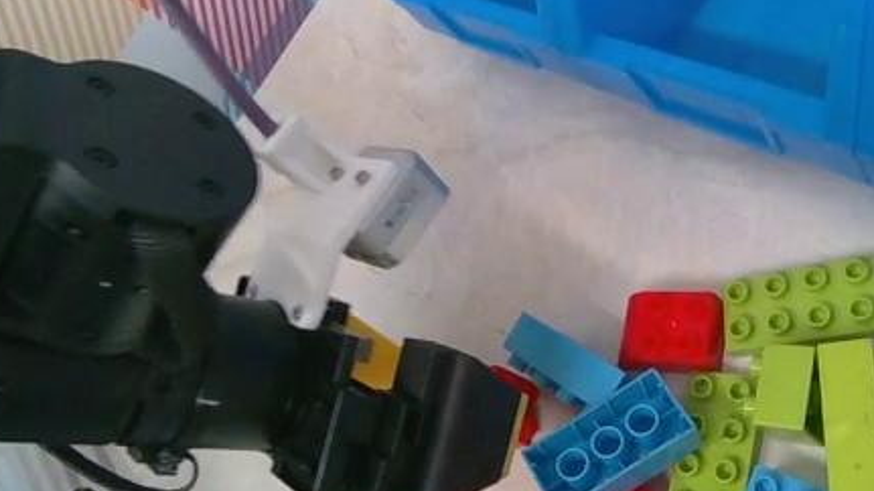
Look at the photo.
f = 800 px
Which side of the lime green brick seen at [858, 374] do I nudge, left or right, so it ends up closer to the middle of the image? Return JSON. Answer: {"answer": "right"}
If the lime green brick seen at [858, 374] were slid sideways to the farther side edge of the photo, which edge would it reach, right or left? Return JSON. Answer: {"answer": "left"}
